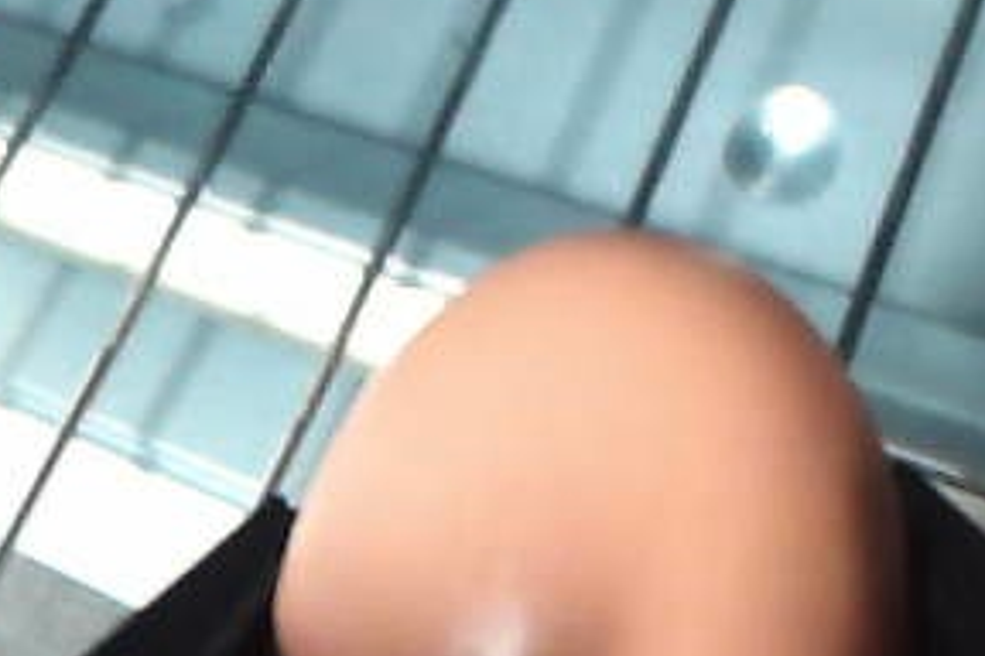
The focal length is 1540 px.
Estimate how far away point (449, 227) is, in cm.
20.1
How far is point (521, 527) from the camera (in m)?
0.09
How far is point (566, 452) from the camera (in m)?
0.09
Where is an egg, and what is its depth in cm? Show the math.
Location: (596, 565)
Edge pixels: (275, 608), (897, 608)
Apparent size = 897 − 275 = 622 px
Real size ≈ 3.8 cm
Distance = focal length × real size / apparent size = 1540 × 3.8 / 622 = 9.4 cm
